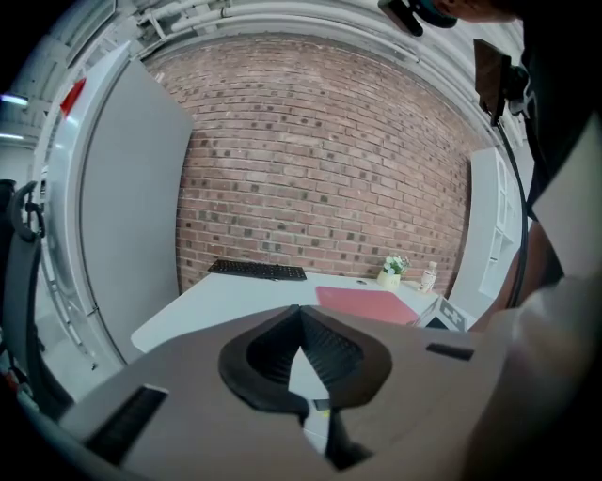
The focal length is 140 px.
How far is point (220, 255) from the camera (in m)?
0.725
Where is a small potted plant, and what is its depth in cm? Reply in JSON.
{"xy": [396, 266], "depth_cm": 63.6}
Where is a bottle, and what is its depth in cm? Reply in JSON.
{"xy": [429, 274], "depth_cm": 59.1}
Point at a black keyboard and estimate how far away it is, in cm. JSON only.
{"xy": [249, 270], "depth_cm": 61.4}
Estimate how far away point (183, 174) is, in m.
0.633
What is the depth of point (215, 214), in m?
0.689
